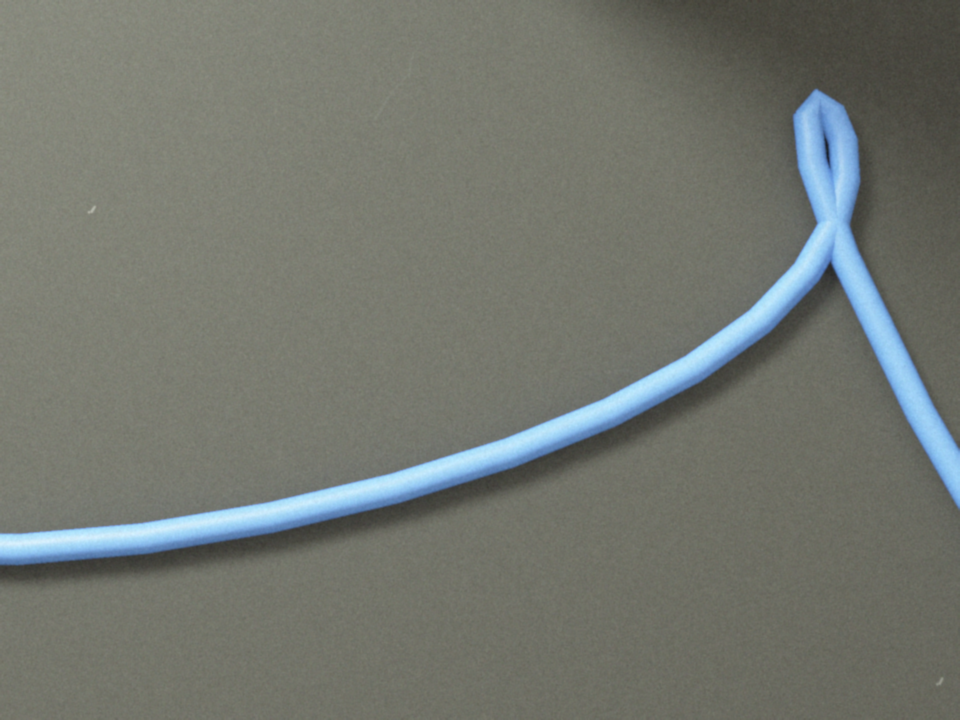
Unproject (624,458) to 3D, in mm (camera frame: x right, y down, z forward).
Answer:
(27, 18, 332)

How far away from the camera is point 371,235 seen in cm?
33.8

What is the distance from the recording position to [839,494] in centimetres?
33.4

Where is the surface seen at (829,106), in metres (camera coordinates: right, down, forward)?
(0.067, -0.049, 0.344)

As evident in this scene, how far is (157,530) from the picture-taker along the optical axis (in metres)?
0.318

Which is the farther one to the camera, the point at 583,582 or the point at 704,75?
the point at 704,75

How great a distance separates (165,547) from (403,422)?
4.9 cm

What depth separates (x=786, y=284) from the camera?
33.6 centimetres

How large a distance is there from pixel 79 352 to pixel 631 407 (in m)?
0.102

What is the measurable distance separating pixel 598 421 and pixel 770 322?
0.038m

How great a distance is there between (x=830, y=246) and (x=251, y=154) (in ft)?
0.365

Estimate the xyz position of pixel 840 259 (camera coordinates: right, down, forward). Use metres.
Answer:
(0.068, -0.019, 0.338)

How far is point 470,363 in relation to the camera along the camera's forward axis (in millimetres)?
334

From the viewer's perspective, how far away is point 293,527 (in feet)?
1.057

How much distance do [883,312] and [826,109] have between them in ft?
0.135

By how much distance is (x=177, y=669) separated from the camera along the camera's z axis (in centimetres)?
31.9

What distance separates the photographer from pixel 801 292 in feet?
1.104

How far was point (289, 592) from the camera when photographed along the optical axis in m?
0.323

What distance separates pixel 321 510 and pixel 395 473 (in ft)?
0.049
